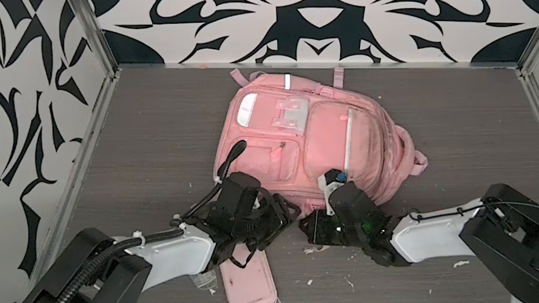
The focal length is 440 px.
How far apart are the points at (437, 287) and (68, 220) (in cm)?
79.7
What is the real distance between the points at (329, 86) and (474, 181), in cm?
42.9
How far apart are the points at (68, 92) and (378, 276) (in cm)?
84.4
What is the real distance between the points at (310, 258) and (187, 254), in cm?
35.8
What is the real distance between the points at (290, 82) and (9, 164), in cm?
63.3
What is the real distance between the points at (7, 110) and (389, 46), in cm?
93.4
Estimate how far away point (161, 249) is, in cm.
53.7
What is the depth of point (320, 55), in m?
1.268
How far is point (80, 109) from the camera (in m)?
1.162
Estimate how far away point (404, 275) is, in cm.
87.8
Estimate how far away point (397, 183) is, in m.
0.967
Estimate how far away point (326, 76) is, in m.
1.208
